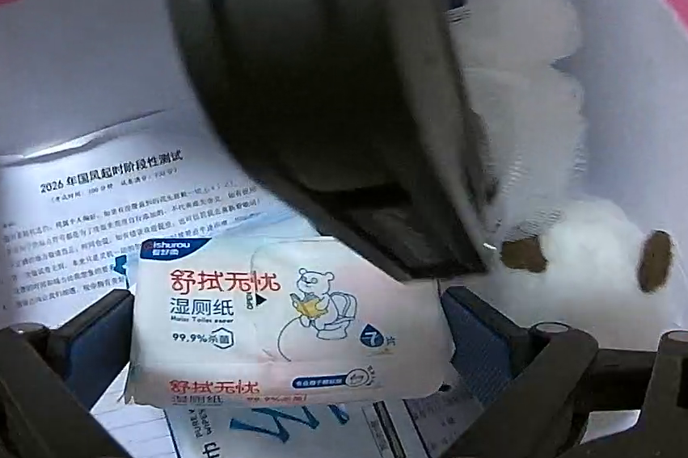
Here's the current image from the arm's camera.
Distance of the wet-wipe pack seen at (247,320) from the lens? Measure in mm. 137 millimeters
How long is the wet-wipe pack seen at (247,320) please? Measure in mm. 74 millimeters
